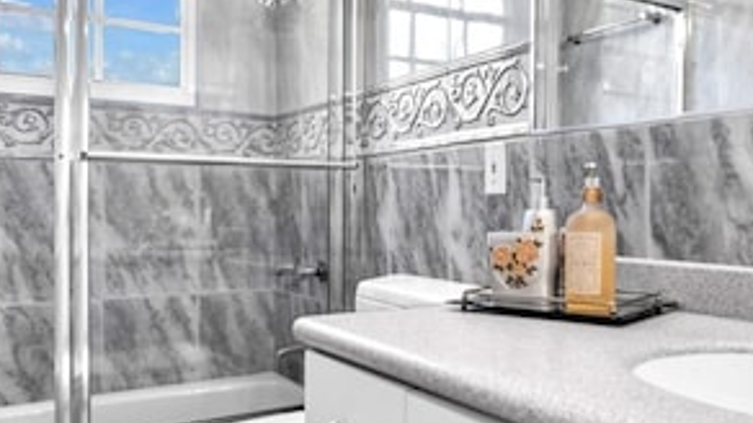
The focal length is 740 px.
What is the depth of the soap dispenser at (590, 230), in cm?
115.2
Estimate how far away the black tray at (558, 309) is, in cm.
119.1
